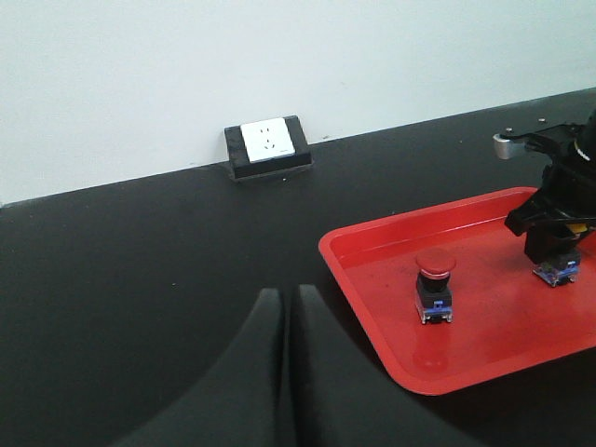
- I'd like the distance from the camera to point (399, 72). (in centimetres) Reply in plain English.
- It's roughly 91.0 centimeters from the lens.
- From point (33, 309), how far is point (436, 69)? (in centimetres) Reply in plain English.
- About 81.5 centimeters, straight-line.
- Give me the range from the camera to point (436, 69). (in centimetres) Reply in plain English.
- 92.7 centimeters from the camera.
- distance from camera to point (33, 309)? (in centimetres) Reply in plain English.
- Its depth is about 57.9 centimeters.
